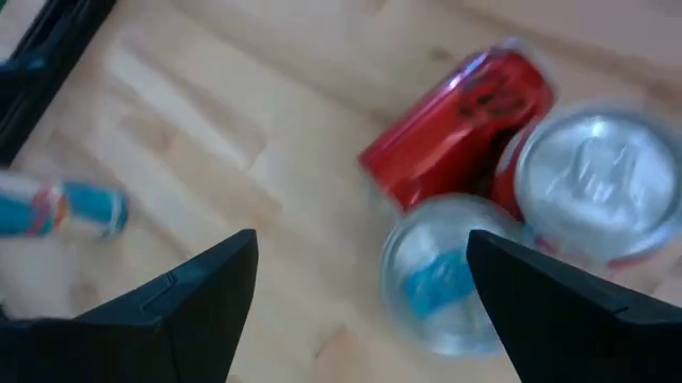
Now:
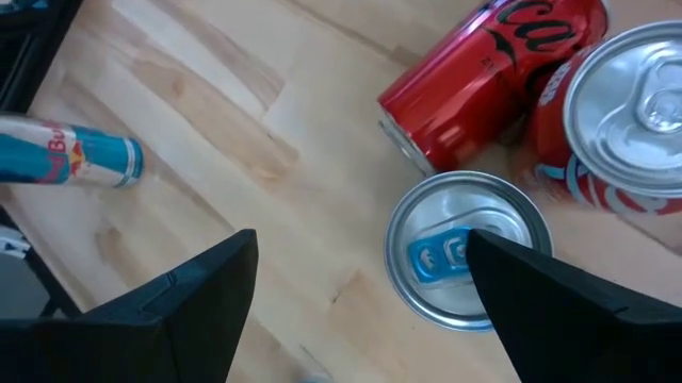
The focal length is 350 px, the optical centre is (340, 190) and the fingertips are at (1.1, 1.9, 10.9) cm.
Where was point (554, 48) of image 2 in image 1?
[511, 115]
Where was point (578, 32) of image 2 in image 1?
[530, 103]
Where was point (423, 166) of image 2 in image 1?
[399, 218]
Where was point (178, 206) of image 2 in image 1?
[160, 259]
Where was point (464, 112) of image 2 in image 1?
[435, 169]
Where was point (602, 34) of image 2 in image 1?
[550, 107]
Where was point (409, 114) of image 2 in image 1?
[386, 170]
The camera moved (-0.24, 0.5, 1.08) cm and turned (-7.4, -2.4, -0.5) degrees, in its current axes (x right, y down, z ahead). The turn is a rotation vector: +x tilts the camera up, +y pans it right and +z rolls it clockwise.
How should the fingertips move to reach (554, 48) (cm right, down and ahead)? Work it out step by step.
Same point in image 1: (511, 115)
Lens distortion: small
Without the rotation = (511, 115) rotated by (7.4, 2.4, 0.5) degrees = (537, 65)
Disparity in x = 537 - 554 = -17 px
Pixels from centre = 537 - 340 = 197 px
Depth = (focal length * move right - pixels from centre * move ahead) / disparity = (350 * (-0.24) - 197 * 1.08) / (-17) = (-84 - 212.76) / (-17) = -296.76 / (-17) = 17.5 cm
Right of the camera ≈ 10.9 cm
Down from the camera ≈ -7.2 cm
Offset = (right, down, depth) - fingertips = (10.9, -7.2, 17.5) - (1.1, 1.9, 10.9) = (9.8, -9.1, 6.6) cm
If I closed now, would that point be between the fingertips? no
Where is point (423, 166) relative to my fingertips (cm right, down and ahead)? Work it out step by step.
Same point in image 1: (399, 218)
Lens distortion: small
Without the rotation = (399, 218) rotated by (7.4, 2.4, 0.5) degrees = (414, 173)
Disparity in x = 414 - 423 = -9 px, too small to triangulate
Estimated depth ≈ 21.5 cm
Right of the camera = (x - centre x) * depth / focal length = (423 - 340) * 21.5 / 350 = 5.1 cm
Down from the camera = (y - centre y) * depth / focal length = (166 - 190) * 21.5 / 350 = -1.5 cm
Offset = (right, down, depth) - fingertips = (5.1, -1.5, 21.5) - (1.1, 1.9, 10.9) = (4.0, -3.4, 10.6) cm
If I closed now, would that point be between the fingertips? no
